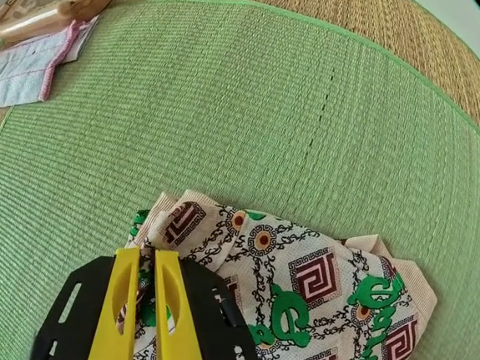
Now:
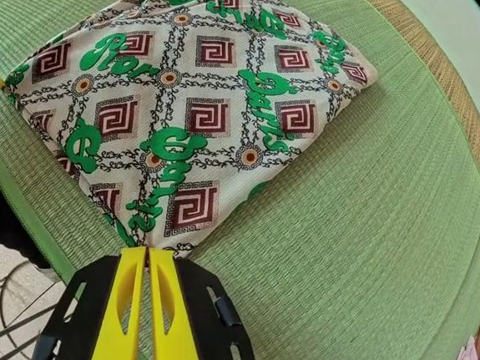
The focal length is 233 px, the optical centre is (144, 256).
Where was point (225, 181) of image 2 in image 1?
out of view
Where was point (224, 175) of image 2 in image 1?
out of view
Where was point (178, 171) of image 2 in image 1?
out of view
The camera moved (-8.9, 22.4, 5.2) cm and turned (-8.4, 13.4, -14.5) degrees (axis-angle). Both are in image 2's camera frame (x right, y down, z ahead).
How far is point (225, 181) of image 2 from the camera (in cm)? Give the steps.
In image 1: out of view, so can't triangulate
Depth ≈ 18.9 cm
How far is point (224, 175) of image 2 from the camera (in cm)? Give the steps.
In image 1: out of view, so can't triangulate
Depth ≈ 18.9 cm
